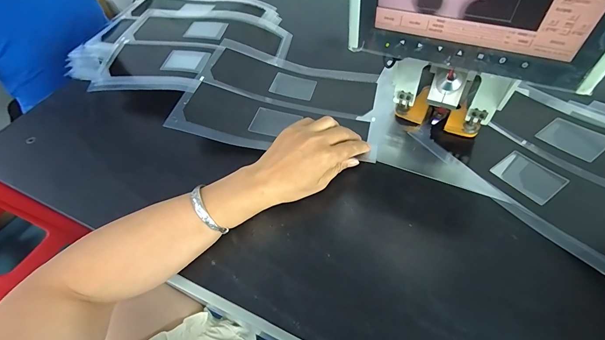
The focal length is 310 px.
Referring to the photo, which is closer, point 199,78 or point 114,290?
point 114,290

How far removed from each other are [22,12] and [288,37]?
68.2cm

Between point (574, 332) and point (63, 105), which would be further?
point (63, 105)

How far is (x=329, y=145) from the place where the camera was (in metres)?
0.356

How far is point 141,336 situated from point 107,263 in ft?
0.523

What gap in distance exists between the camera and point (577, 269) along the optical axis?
293 mm

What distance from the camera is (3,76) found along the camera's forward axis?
28.70 inches

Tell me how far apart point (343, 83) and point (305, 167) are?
0.226 metres

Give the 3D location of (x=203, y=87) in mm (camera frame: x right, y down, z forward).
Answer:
(-150, -124, 472)

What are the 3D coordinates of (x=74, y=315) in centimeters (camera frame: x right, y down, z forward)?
(-20.2, 12.9, 27.5)

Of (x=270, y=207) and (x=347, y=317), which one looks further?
(x=270, y=207)

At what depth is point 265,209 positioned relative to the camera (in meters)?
0.356

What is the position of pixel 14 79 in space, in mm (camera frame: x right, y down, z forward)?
(-664, -207, 731)

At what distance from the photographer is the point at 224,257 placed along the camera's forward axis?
13.57 inches

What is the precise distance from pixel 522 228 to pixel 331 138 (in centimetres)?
23.3

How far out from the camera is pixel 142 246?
0.302 meters

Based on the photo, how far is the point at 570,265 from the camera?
11.63 inches

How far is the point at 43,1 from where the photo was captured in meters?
0.765

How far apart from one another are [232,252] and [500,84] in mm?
352

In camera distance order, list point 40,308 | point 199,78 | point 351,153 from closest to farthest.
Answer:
point 40,308, point 351,153, point 199,78

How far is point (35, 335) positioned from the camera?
257 mm

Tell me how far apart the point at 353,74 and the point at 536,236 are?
348 millimetres

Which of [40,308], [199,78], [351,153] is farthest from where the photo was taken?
[199,78]
